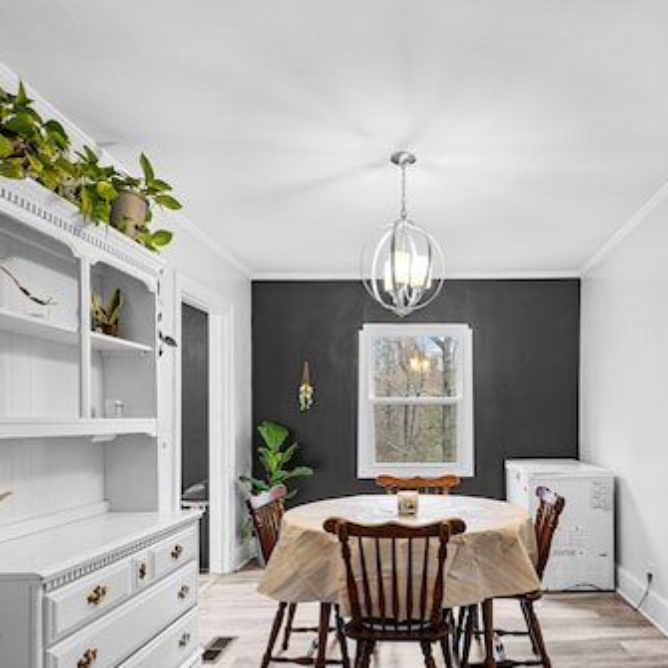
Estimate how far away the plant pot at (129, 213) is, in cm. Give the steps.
Edge pixels: (141, 193), (119, 231)
Real size ≈ 18.4 cm
Apparent size = √((141 - 119)² + (231 - 193)²) = 44 px
Focal length ≈ 690 px
Depth = focal length × real size / apparent size = 690 × 18.4 / 44 = 288.5 cm
